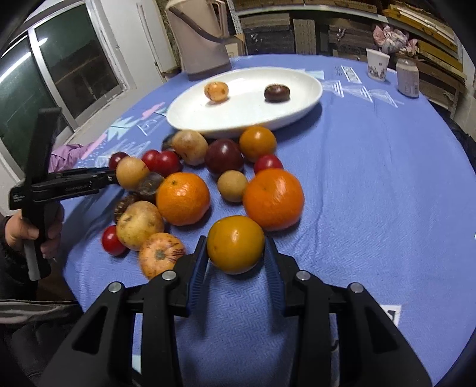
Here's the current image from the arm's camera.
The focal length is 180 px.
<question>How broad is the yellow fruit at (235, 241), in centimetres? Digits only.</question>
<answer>3.6</answer>
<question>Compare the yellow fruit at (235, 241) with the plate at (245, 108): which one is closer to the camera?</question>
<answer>yellow fruit</answer>
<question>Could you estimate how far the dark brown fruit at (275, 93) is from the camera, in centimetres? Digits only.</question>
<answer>24.4</answer>
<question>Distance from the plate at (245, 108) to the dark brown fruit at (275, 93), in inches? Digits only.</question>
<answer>2.1</answer>
